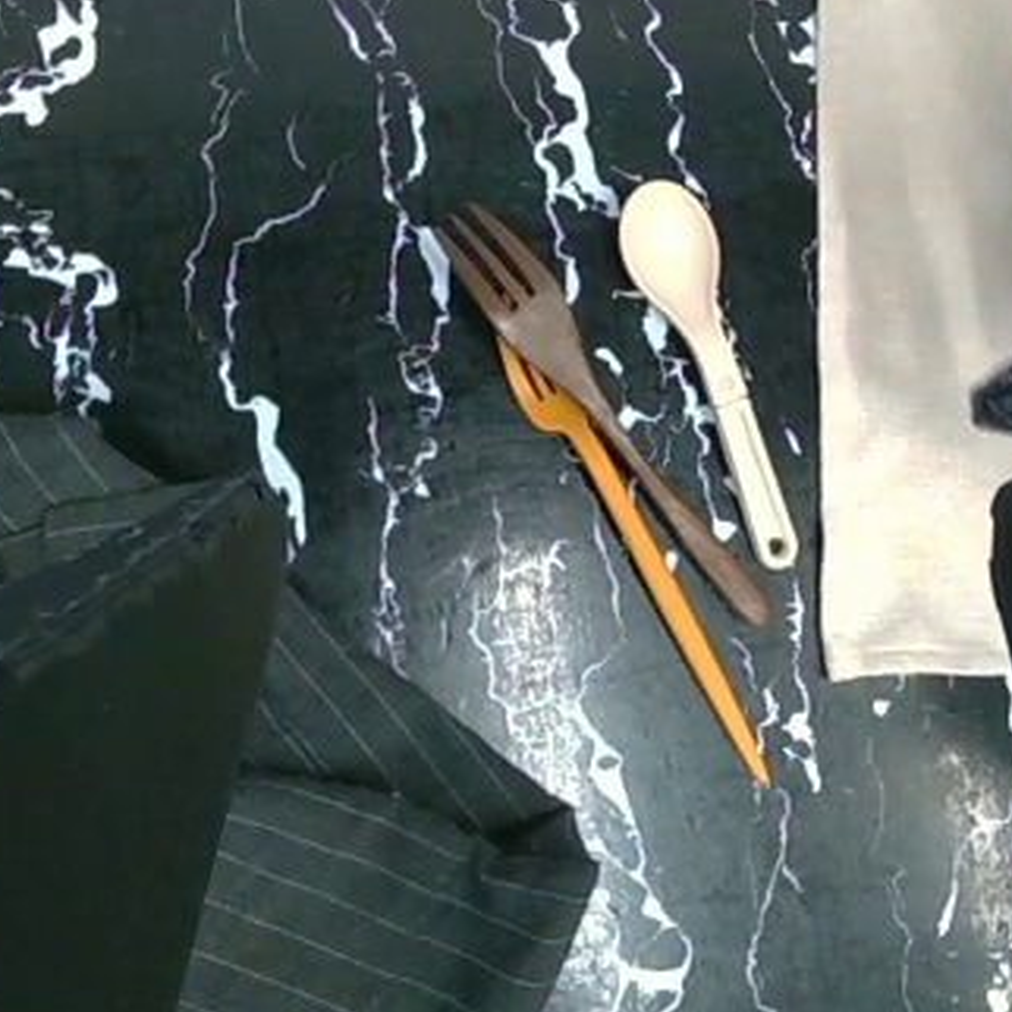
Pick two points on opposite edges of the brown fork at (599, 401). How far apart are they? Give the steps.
Real size ≈ 16.2 cm
Endpoints: (461, 218), (763, 620)
Size in the image = √((763 - 461)² + (620 - 218)²) = 503 px
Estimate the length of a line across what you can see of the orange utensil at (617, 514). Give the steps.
Real size ≈ 15.1 cm
Endpoints: (514, 349), (759, 740)
Size in the image = √((759 - 514)² + (740 - 349)²) = 461 px
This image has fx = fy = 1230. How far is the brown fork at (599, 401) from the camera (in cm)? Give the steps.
Distance from the camera = focal length × real size / size in the image = 1230 × 16.2 / 503 = 39.6 cm
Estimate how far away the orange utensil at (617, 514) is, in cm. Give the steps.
Distance from the camera = focal length × real size / size in the image = 1230 × 15.1 / 461 = 40.3 cm
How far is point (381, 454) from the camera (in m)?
0.376
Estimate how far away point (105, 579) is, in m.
0.106
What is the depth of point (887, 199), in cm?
44.2
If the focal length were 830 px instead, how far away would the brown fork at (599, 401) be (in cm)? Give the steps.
Distance from the camera = focal length × real size / size in the image = 830 × 16.2 / 503 = 26.7 cm
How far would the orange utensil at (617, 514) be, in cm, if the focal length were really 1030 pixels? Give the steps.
Distance from the camera = focal length × real size / size in the image = 1030 × 15.1 / 461 = 33.7 cm
